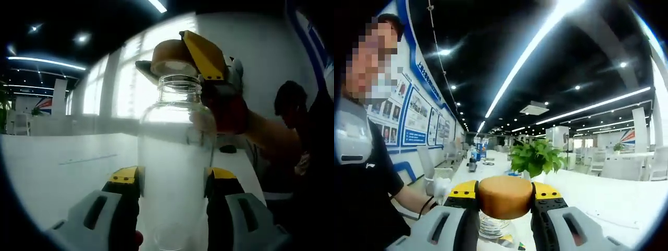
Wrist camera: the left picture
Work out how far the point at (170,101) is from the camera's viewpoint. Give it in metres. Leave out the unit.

0.09

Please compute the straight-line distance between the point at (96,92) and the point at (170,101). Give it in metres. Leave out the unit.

3.26

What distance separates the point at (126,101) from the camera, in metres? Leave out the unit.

1.82

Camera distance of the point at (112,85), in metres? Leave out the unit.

2.08

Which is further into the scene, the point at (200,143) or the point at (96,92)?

point at (96,92)

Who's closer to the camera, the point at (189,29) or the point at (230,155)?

point at (230,155)

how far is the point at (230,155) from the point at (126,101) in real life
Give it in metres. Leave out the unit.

1.79

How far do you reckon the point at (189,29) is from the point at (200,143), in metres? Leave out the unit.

2.00

